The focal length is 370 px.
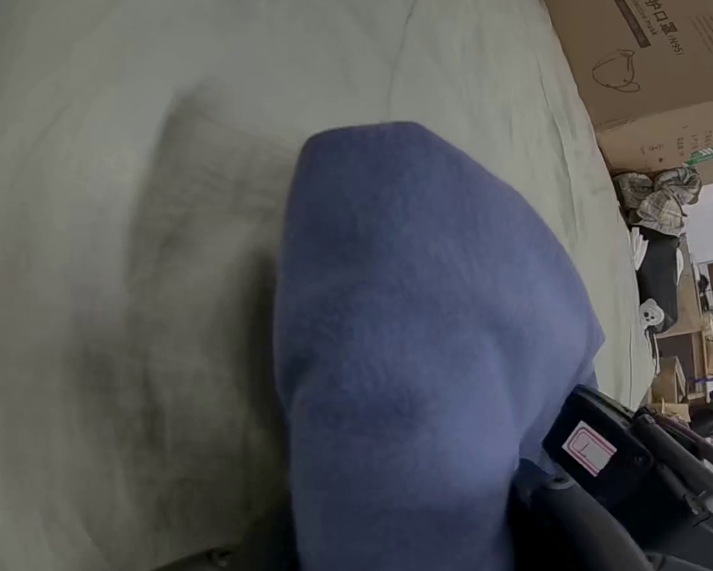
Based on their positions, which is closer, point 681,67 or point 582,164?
point 582,164

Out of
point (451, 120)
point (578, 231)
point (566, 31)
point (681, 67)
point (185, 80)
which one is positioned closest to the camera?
point (185, 80)

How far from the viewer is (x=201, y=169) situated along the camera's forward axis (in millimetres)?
82

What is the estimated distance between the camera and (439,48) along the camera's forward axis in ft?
0.58

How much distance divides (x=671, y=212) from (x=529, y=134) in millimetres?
795

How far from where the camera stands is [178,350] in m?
0.07

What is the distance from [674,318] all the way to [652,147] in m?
0.45

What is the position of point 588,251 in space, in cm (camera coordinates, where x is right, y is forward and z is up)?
(23.5, 32.2, 3.8)

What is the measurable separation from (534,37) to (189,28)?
513mm

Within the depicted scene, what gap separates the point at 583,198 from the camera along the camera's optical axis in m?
0.36

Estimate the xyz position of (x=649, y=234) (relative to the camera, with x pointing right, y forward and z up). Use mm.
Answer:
(751, 734, 147)

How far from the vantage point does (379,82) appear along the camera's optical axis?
0.439 feet

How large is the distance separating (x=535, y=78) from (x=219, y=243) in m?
0.39

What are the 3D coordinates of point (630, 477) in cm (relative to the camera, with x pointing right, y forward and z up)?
(11.4, 11.1, -8.5)

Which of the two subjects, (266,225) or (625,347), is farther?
(625,347)

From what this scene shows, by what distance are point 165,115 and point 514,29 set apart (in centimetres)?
41.5

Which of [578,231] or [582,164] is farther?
[582,164]

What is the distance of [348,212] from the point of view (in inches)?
3.05

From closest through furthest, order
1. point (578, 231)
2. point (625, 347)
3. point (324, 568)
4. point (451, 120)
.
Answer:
1. point (324, 568)
2. point (451, 120)
3. point (578, 231)
4. point (625, 347)

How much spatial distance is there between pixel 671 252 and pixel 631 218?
0.15 metres

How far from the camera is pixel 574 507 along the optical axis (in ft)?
0.19

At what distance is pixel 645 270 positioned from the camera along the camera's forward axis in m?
0.72

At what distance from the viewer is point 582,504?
0.192 feet
